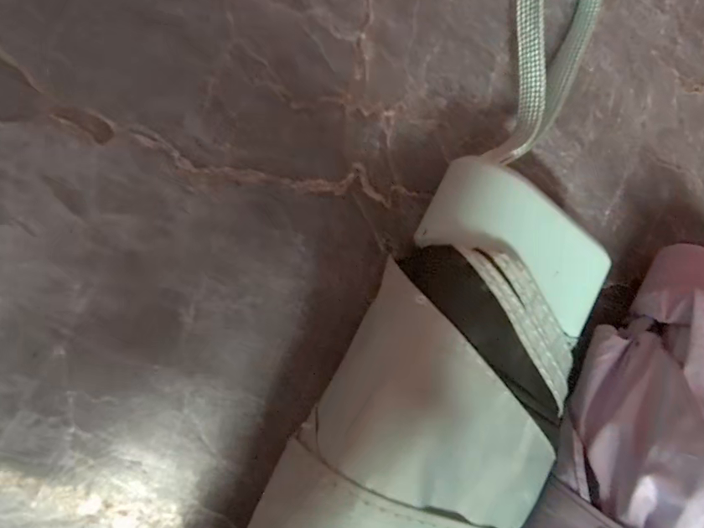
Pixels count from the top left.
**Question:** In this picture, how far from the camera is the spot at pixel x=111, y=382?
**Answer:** ~0.129 m

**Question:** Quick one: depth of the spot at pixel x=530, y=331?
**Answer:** ~0.130 m

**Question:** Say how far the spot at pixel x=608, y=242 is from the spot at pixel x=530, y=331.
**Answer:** ~0.065 m

